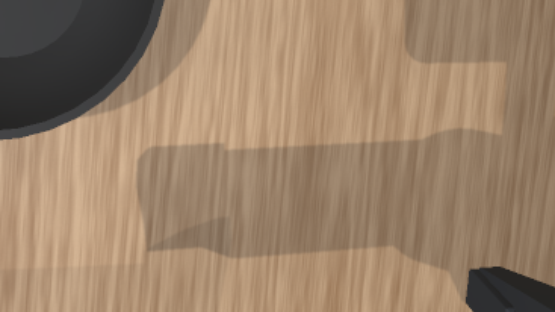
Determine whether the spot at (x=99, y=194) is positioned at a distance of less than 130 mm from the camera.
No.
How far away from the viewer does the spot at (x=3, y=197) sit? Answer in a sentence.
I'd estimate 199 mm.
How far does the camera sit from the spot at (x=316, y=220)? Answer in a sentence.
The depth is 242 mm.
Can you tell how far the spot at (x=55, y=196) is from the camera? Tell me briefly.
About 205 mm from the camera.
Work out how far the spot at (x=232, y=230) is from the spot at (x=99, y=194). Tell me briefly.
Straight line: 55 mm.
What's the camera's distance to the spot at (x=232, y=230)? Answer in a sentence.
The spot at (x=232, y=230) sits about 230 mm away.
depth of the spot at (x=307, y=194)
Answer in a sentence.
The depth is 239 mm.
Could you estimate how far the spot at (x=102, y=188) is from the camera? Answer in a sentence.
It's about 211 mm away.
